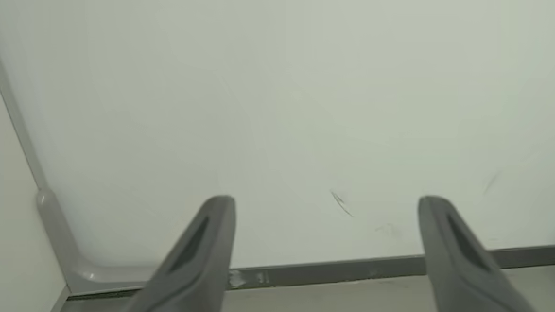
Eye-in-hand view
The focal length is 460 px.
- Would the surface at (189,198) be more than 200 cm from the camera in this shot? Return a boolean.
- false
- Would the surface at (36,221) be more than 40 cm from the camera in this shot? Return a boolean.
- true
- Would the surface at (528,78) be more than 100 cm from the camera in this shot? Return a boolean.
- false
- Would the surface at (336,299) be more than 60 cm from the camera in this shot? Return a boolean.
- true
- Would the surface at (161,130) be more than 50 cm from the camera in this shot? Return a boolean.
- true
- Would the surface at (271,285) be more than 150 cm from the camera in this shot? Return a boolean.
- false
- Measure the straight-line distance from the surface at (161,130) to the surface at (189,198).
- Best guess: 13.3 cm.
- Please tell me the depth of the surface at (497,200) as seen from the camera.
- Approximately 80.7 cm.
